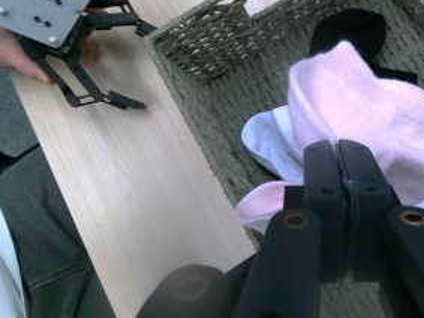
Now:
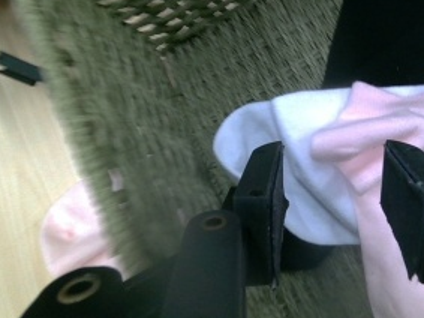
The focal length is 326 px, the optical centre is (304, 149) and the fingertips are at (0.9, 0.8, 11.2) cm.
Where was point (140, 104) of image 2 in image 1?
[204, 116]
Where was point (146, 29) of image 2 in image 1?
[197, 73]
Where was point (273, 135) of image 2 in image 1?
[273, 130]
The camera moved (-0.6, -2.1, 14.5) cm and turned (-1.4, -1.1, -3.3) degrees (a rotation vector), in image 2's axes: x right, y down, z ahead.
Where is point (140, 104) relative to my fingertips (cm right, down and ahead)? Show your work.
Match in image 1: (204, 116)
Lens distortion: small
Without the rotation = (204, 116) rotated by (1.4, 1.1, 3.3) degrees = (213, 103)
Disparity in x = 213 - 140 = 73 px
Pixels from centre = 213 - 304 = -91 px
Depth = (focal length * move right - pixels from centre * move ahead) / disparity = (326 * (-0.6) - (-91) * 14.5) / 73 = (-195.6 - (-1319.5)) / 73 = 1123.9 / 73 = 15.4 cm
Right of the camera = (x - centre x) * depth / focal length = (140 - 304) * 15.4 / 326 = -7.7 cm
Down from the camera = (y - centre y) * depth / focal length = (104 - 149) * 15.4 / 326 = -2.1 cm
Offset = (right, down, depth) - fingertips = (-7.7, -2.1, 15.4) - (0.9, 0.8, 11.2) = (-8.6, -2.9, 4.2) cm
Between the fingers? no
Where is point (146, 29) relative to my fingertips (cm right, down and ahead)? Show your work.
Match in image 1: (197, 73)
Lens distortion: small
Without the rotation = (197, 73) rotated by (1.4, 1.1, 3.3) degrees = (208, 59)
Disparity in x = 208 - 146 = 62 px
Pixels from centre = 208 - 304 = -96 px
Depth = (focal length * move right - pixels from centre * move ahead) / disparity = (326 * (-0.6) - (-96) * 14.5) / 62 = (-195.6 - (-1392)) / 62 = 1196.4 / 62 = 19.3 cm
Right of the camera = (x - centre x) * depth / focal length = (146 - 304) * 19.3 / 326 = -9.4 cm
Down from the camera = (y - centre y) * depth / focal length = (29 - 149) * 19.3 / 326 = -7.1 cm
Offset = (right, down, depth) - fingertips = (-9.4, -7.1, 19.3) - (0.9, 0.8, 11.2) = (-10.3, -7.9, 8.1) cm
Between the fingers? no
